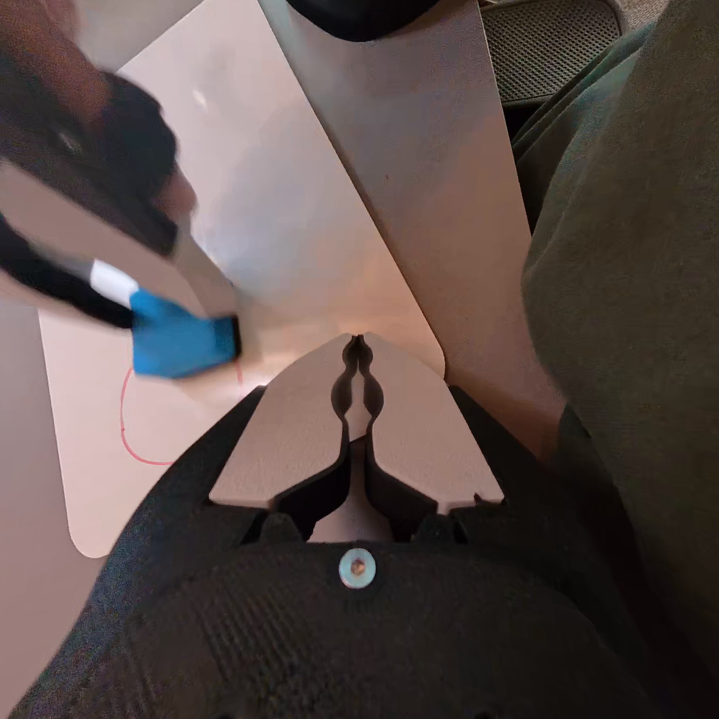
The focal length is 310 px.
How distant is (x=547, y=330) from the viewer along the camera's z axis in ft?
0.381

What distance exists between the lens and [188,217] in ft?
0.406

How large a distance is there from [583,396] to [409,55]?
19.7 centimetres

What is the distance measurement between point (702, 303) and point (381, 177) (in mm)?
139

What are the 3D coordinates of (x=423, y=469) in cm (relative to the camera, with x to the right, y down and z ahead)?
(1.5, 2.5, 7.1)

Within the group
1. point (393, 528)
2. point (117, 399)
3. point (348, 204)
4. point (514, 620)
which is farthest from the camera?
point (117, 399)

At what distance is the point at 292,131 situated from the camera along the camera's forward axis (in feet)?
0.595

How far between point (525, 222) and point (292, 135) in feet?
0.464

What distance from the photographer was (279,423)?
0.082m

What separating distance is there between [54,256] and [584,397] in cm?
22.0

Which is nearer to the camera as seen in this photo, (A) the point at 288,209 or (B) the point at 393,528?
(B) the point at 393,528

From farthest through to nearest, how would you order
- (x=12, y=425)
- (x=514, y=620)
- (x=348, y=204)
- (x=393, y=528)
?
(x=12, y=425) → (x=348, y=204) → (x=393, y=528) → (x=514, y=620)

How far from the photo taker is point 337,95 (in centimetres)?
17.7

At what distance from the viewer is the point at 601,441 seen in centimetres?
9.6

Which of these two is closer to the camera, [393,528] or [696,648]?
[696,648]

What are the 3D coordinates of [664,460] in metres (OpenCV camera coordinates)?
(0.077, 0.026, 0.077)

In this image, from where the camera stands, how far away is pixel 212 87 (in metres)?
0.205

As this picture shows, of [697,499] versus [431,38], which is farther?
[431,38]

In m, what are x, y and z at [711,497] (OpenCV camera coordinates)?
(0.079, 0.031, 0.069)

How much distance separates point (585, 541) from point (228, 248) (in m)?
0.198

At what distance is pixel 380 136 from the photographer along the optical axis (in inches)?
6.51

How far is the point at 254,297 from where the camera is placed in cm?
17.0

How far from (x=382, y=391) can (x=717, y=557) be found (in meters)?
0.085
